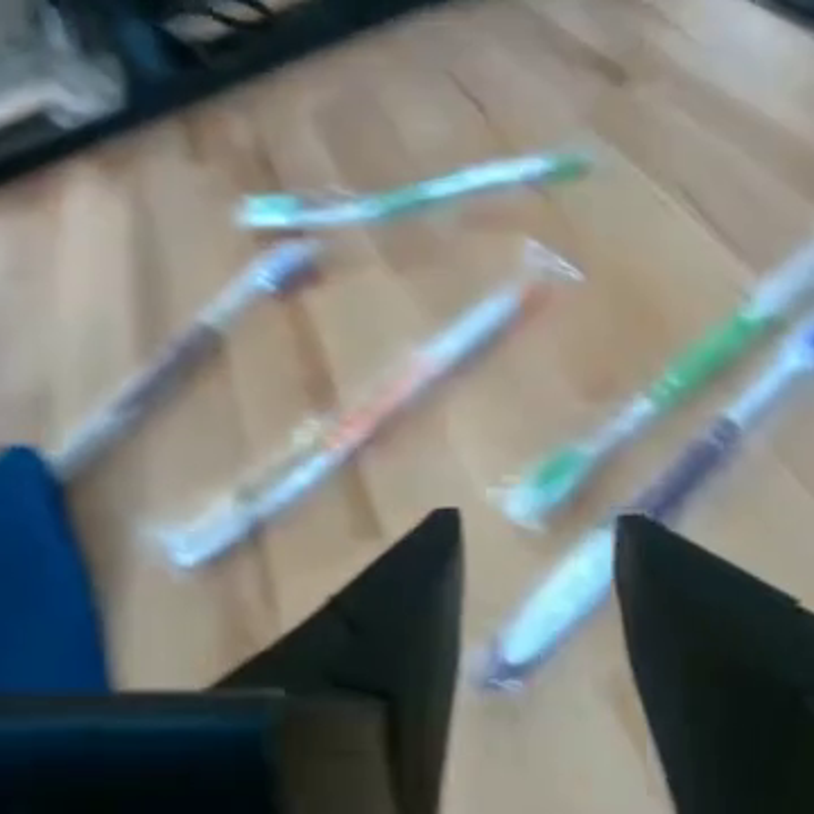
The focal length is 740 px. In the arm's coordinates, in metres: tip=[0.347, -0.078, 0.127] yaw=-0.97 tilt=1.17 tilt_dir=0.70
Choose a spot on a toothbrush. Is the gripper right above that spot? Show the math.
Toothbrush: pixel (573, 589)
Spot straight below the gripper: (623, 804)
Offset right in the picture ≈ -0.005 m
Offset up in the picture ≈ 0.059 m
Picture right, in the arm's axes = (cos(yaw), sin(yaw)) = (cos(-0.97), sin(-0.97)) = (0.565, -0.825)
Picture up, in the arm's axes = (-sin(yaw), cos(yaw)) = (0.825, 0.565)
Move = offset right × picture right + offset up × picture up = -0.005 × (0.565, -0.825) + 0.059 × (0.825, 0.565) = (0.046, 0.037) m
Goal = tip + move = (0.347, -0.078) + (0.046, 0.037) = (0.393, -0.041) m
Length of the move = √(0.046² + 0.037²) = 0.059 m
Lined up (within 0.02 m)? 0.059 ≥ 0.02, so no
